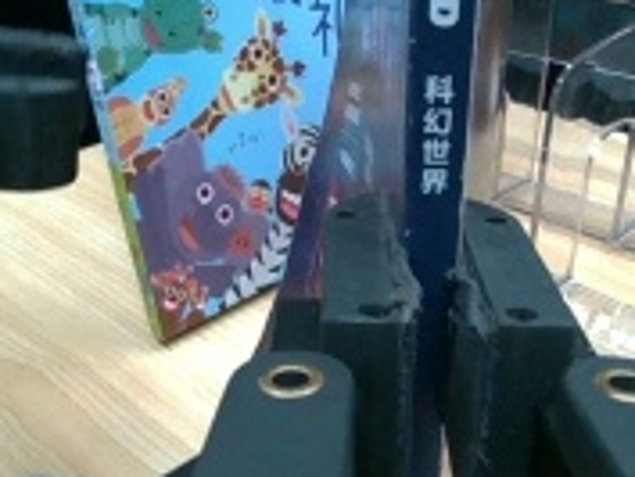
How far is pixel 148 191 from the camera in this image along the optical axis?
33.9 cm

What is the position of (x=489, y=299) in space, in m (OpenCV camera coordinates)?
(0.018, 0.006, 0.080)

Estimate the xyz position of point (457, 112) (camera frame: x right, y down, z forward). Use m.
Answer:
(0.014, -0.013, 0.079)

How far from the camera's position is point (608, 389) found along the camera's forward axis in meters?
0.070

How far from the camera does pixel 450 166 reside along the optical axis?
82 mm

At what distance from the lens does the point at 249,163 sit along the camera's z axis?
37.2 centimetres

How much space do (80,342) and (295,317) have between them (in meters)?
0.298

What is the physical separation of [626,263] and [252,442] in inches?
15.64

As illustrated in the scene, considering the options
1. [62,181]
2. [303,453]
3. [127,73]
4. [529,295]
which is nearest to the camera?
[303,453]

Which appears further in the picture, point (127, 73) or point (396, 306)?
point (127, 73)

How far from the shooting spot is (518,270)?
8.7 cm

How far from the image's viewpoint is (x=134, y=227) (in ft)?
1.110

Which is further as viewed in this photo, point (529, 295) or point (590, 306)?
point (590, 306)

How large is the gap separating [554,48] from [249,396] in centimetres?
42.4

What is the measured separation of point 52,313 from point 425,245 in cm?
33.5

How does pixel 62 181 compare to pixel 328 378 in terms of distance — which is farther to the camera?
pixel 62 181

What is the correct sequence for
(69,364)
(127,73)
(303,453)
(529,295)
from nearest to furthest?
(303,453), (529,295), (127,73), (69,364)

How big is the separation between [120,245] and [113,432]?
6.08 inches

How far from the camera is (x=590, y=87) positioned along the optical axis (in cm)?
33.8

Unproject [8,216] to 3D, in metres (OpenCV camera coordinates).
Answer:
(-0.187, -0.013, 0.483)

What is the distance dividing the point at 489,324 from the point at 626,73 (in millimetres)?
327

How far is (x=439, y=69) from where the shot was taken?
0.078 metres

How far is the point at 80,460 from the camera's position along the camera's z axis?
30.1 cm
